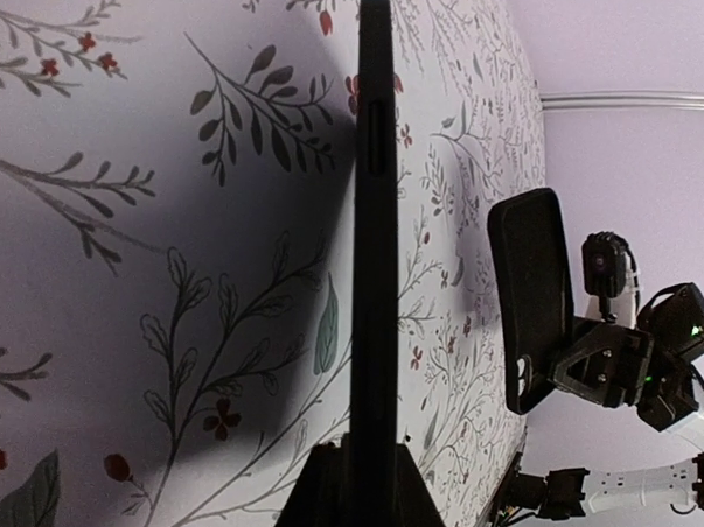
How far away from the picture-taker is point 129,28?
0.225 ft

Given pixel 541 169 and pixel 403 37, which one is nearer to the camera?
pixel 403 37

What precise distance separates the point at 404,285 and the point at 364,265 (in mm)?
122

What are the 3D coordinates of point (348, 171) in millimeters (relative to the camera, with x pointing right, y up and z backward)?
(-1, 34, -144)

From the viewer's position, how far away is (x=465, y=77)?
0.27 meters

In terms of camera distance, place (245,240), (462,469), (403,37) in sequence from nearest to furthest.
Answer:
(245,240) → (403,37) → (462,469)

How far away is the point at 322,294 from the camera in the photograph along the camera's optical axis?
0.444 ft

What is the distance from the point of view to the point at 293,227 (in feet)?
0.40

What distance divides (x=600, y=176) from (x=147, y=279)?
88.2cm

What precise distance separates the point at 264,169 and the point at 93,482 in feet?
0.30

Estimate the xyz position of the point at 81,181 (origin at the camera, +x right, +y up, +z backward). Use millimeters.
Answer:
(-54, 16, -66)

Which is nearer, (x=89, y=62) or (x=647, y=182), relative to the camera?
(x=89, y=62)

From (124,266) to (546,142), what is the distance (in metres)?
0.90

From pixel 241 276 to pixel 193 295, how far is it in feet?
0.05

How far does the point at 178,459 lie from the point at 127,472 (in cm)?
1.5

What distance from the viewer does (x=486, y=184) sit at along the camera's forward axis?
0.31 meters

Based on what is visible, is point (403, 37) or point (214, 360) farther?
point (403, 37)

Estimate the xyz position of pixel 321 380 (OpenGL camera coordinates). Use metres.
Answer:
(-0.011, -0.042, -0.137)

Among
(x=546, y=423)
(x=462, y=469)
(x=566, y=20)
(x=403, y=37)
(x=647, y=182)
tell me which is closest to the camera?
(x=403, y=37)

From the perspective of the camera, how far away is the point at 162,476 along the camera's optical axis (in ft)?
0.27

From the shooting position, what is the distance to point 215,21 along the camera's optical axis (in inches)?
3.46

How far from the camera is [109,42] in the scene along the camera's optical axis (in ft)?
0.21

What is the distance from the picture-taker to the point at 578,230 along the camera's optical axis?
746mm
